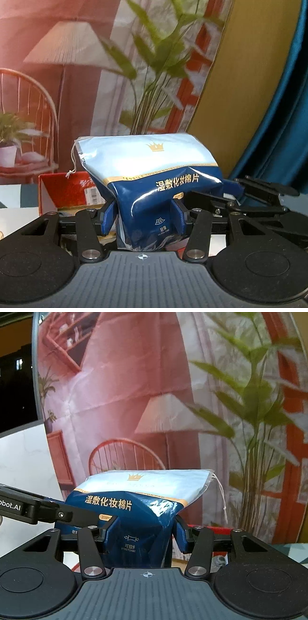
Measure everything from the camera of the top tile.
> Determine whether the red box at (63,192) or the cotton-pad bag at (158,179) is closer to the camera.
the cotton-pad bag
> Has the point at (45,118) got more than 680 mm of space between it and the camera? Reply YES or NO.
NO
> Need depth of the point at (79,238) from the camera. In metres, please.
approx. 0.066 m
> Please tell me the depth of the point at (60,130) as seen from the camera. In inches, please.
approx. 19.1 in
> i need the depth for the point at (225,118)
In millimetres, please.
approx. 665 mm
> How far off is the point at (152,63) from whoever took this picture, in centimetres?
approx. 48.8 cm
